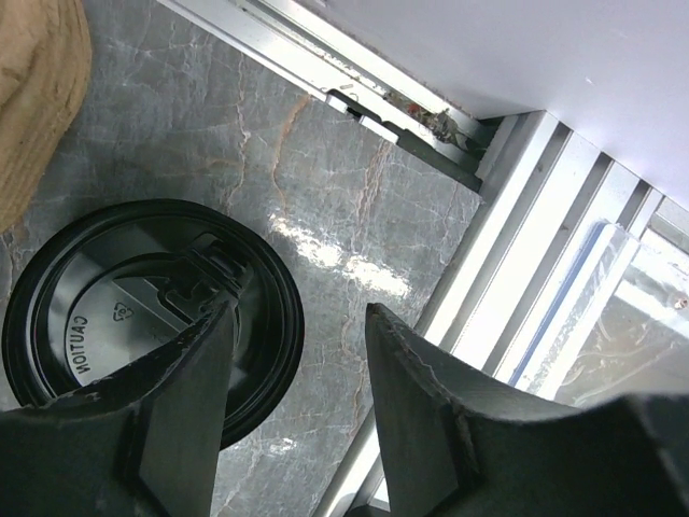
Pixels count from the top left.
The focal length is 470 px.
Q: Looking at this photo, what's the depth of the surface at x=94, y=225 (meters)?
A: 0.152 meters.
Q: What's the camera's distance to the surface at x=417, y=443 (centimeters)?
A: 8.3 centimeters.
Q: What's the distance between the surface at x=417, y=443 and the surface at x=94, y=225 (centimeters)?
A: 12.8 centimeters.
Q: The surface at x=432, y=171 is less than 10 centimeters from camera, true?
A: No.
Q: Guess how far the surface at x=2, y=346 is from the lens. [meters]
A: 0.141 meters.
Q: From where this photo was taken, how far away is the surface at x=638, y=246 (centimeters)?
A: 26.1 centimeters.
